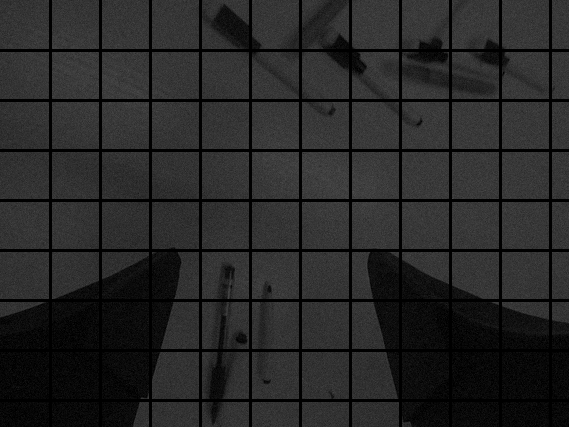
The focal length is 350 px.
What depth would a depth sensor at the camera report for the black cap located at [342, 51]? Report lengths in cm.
25cm.
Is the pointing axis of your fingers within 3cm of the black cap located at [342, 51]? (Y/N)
N.
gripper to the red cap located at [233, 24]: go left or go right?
Left.
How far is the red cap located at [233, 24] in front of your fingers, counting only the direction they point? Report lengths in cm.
15cm.
